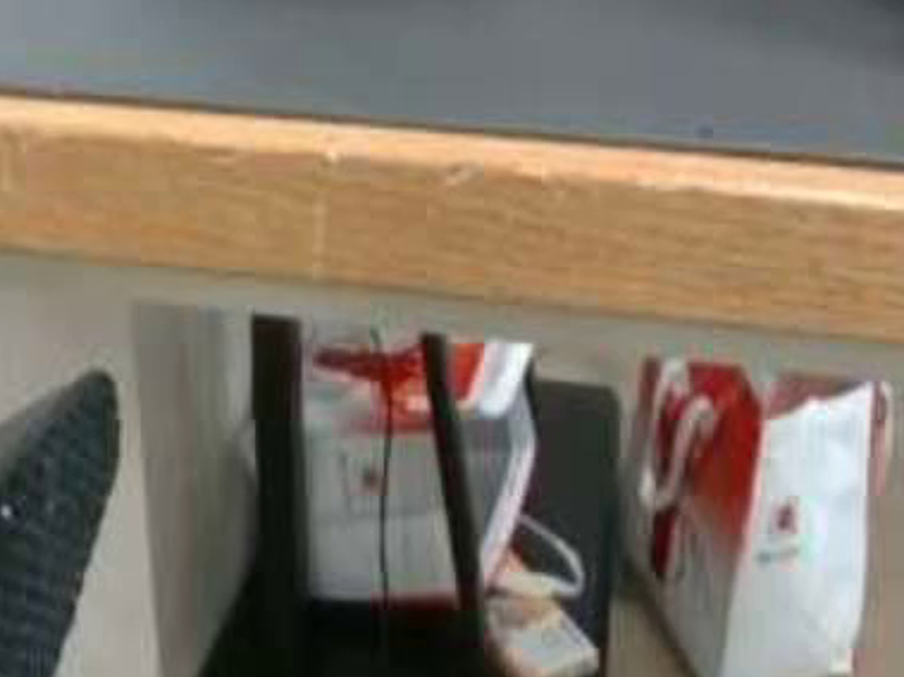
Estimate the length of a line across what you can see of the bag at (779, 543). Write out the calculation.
True size ~ 31.8 cm
Edge pixels: (625, 523), (867, 555)
Size in the image = sqrt((867 - 625)**2 + (555 - 523)**2) = 244 px
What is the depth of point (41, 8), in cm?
33.3
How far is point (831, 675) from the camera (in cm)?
138.4
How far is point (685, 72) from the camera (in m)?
0.309
